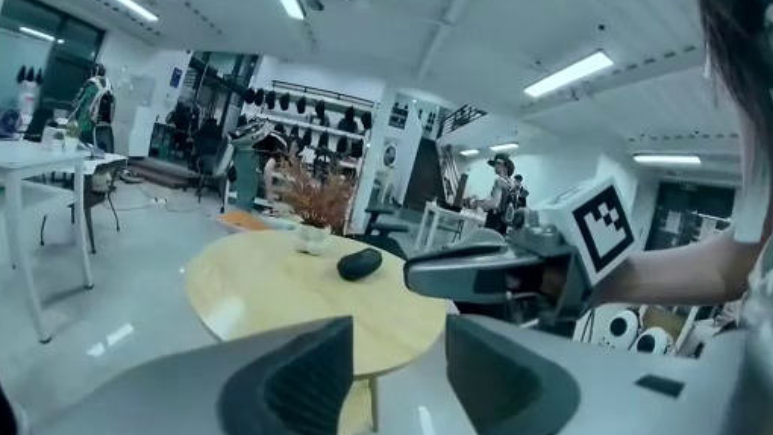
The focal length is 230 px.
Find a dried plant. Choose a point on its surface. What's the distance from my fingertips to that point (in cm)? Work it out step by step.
Where the fingertips would meet: pixel (415, 309), depth: about 11.0 cm
Dried plant: pixel (322, 199), depth: about 56.4 cm
Ahead = object depth - fingertip depth = 56.4 - 11.0 = 45.4 cm
Right of the fingertips: about -20.6 cm
Down from the fingertips: about -6.8 cm
Distance = sqrt(ahead^2 + right^2 + down^2) = sqrt(45.4^2 + (-20.6)^2 + (-6.8)^2) = 50.3 cm
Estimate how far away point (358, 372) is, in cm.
26.9
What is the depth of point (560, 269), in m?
0.149
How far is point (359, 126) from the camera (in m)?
3.165
